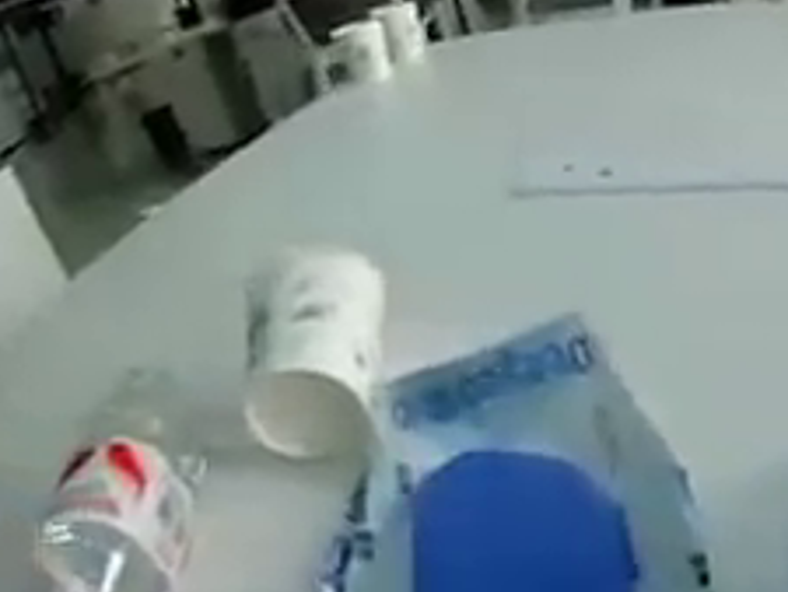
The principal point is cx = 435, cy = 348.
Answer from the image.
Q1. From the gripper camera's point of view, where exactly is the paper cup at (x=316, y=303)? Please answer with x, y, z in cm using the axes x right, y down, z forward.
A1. [-6.7, -2.2, 32.6]

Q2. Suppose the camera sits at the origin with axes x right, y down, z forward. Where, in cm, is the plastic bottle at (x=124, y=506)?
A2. [-13.2, 5.9, 25.9]

